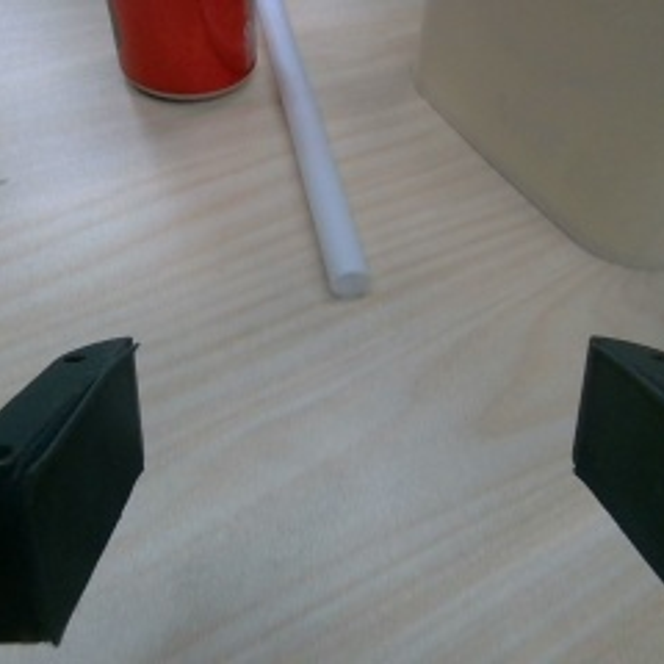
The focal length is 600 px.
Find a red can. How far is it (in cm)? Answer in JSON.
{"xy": [183, 37], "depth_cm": 21.7}
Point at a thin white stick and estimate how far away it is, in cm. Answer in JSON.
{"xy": [347, 264], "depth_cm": 18.6}
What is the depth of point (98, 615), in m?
0.132
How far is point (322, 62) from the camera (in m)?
0.264
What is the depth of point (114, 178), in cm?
21.2
